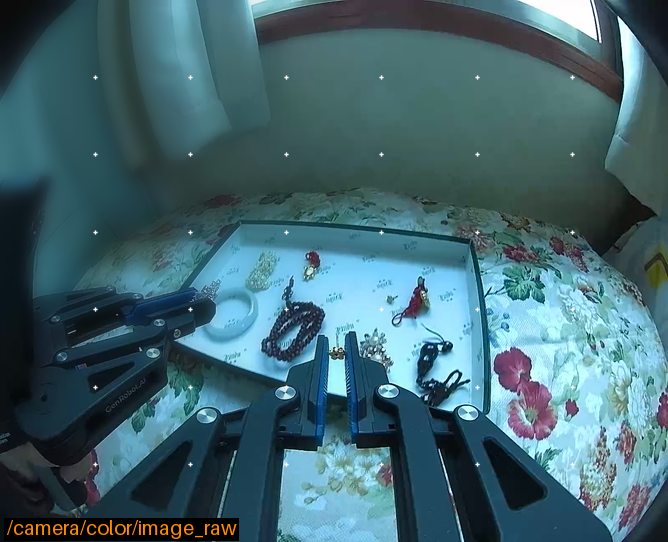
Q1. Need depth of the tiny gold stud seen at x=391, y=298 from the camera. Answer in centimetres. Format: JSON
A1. {"value_cm": 26.9}

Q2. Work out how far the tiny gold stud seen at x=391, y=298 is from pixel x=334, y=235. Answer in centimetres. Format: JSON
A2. {"value_cm": 11.9}

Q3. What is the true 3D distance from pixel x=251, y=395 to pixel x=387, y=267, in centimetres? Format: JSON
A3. {"value_cm": 20.9}

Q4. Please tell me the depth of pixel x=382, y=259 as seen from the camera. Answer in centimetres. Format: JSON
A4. {"value_cm": 31.9}

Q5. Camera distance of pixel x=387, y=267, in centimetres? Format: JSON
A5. {"value_cm": 30.8}

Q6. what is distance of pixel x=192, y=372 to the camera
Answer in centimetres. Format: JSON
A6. {"value_cm": 22.6}

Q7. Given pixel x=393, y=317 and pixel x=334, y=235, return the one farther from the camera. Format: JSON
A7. {"value": "pixel x=334, y=235"}

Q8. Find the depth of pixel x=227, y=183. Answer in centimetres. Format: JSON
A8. {"value_cm": 58.2}

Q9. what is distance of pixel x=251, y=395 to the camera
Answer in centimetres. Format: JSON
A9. {"value_cm": 20.9}

